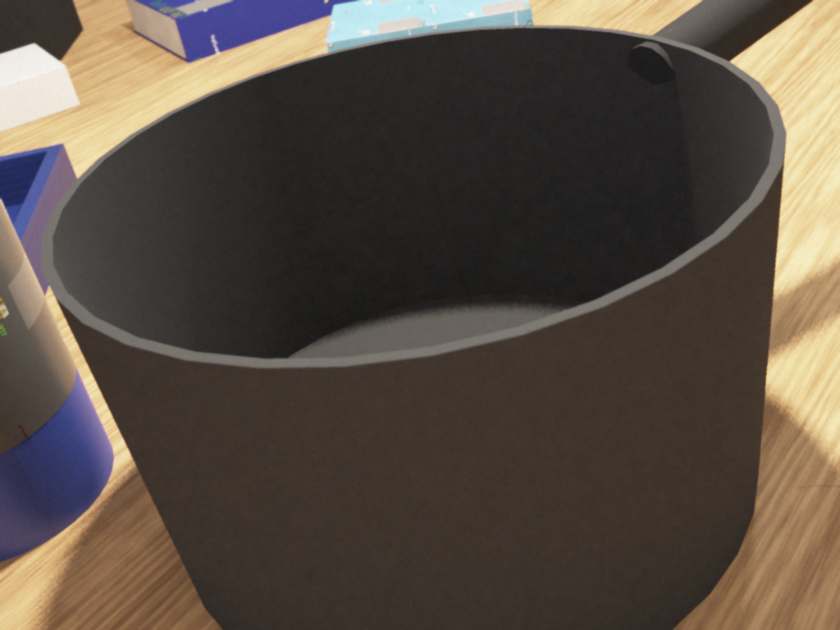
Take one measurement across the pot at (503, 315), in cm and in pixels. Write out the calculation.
Physical span ≈ 17.3 cm
Opposite edges: (63, 315), (771, 315)
Span in the image = 771 - 63 = 708 px
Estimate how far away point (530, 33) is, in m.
0.334
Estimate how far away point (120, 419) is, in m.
0.238
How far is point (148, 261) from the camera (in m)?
0.316
